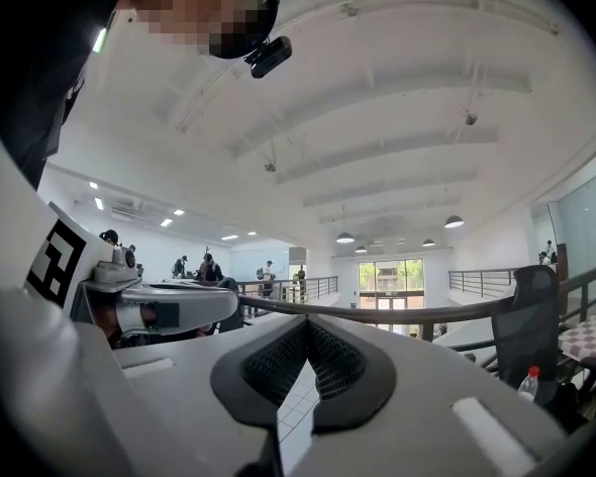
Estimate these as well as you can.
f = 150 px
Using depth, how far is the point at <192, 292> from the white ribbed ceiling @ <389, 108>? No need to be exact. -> 3.1 m
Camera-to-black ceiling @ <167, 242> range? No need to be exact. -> Not in the image
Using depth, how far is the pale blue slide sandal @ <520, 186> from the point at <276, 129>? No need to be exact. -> Not in frame
